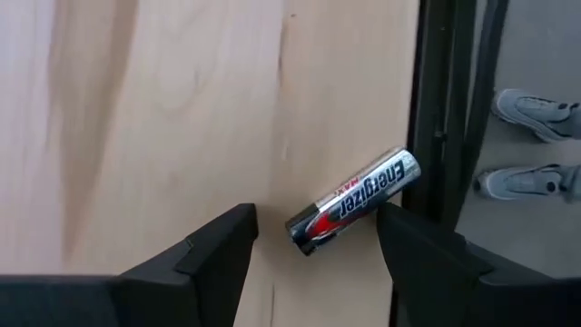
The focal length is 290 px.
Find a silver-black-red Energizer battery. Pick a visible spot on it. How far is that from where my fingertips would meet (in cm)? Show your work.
Where the fingertips would meet: at (319, 217), depth ≈ 11.0 cm
Silver-black-red Energizer battery: at (353, 200), depth ≈ 10.0 cm
Ahead = object depth - fingertip depth = 10.0 - 11.0 = -1.0 cm
Right of the fingertips ≈ 1.1 cm
Down from the fingertips ≈ -0.7 cm
Straight-line distance = √(ahead² + right² + down²) = √((-1.0)² + 1.1² + (-0.7)²) = 1.6 cm
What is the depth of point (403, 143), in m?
0.106
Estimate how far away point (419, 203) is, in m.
0.106
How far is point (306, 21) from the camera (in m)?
0.104
